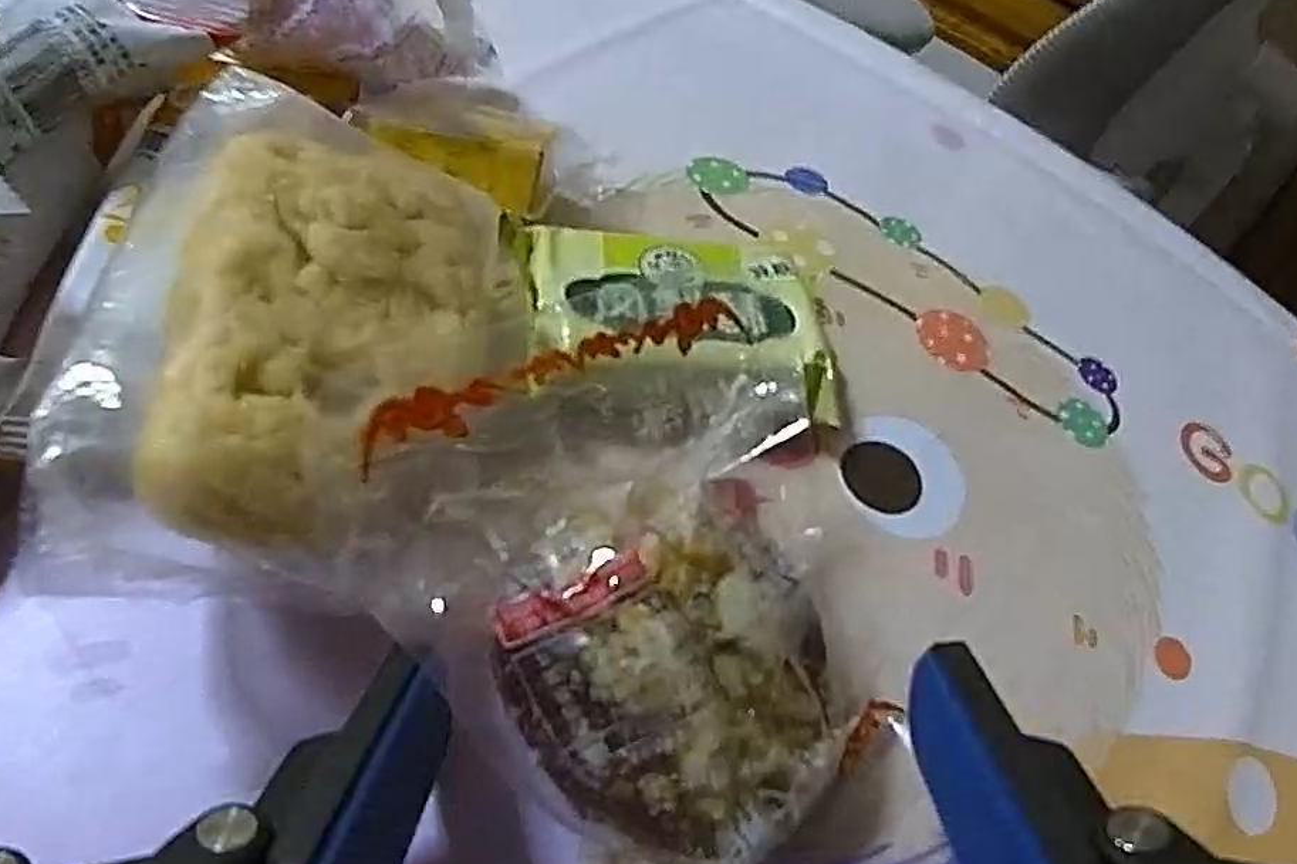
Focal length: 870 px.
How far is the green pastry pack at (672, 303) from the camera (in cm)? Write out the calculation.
Actual size ≈ 6.1 cm
Edges: (528, 264), (829, 347)
Size in pixels = sqrt((829 - 528)^2 + (347 - 264)^2) = 312 px
Distance from the camera = focal length * actual size / size in pixels = 870 * 6.1 / 312 = 17.0 cm
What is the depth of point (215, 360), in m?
0.108
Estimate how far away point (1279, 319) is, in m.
0.260
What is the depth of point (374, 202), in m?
0.138
